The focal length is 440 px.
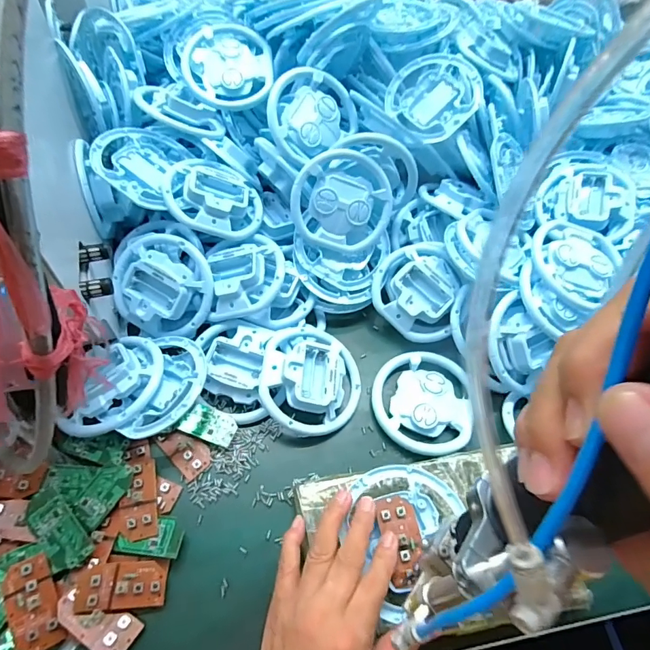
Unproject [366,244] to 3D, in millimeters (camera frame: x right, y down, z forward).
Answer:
(45, -88, 480)

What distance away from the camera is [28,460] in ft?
1.174

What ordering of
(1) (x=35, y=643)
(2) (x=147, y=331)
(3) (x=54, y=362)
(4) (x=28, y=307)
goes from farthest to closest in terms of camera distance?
(2) (x=147, y=331) → (1) (x=35, y=643) → (3) (x=54, y=362) → (4) (x=28, y=307)

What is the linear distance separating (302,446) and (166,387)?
0.450 ft

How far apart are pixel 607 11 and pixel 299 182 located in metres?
0.505

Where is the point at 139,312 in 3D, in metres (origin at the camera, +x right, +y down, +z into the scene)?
(-0.180, -0.012, 0.425)

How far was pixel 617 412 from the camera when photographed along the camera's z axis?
4.00 inches

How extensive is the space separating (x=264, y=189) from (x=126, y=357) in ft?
0.839

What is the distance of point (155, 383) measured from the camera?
39.9 centimetres

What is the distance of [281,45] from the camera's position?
50.4cm

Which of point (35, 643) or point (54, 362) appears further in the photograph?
point (35, 643)

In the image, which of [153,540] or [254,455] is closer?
[153,540]

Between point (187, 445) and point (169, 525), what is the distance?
0.065 meters

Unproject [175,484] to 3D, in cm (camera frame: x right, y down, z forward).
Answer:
(-12.9, 13.8, 37.8)

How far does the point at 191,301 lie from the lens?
0.440 meters

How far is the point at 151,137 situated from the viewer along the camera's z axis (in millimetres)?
472

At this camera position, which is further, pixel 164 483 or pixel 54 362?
pixel 164 483

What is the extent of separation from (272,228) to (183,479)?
27.4cm

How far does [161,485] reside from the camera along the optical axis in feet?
1.220

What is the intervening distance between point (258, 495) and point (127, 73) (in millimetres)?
462

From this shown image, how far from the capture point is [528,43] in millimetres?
560

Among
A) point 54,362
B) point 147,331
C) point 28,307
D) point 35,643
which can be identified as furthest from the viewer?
point 147,331

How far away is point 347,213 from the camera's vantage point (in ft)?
1.498
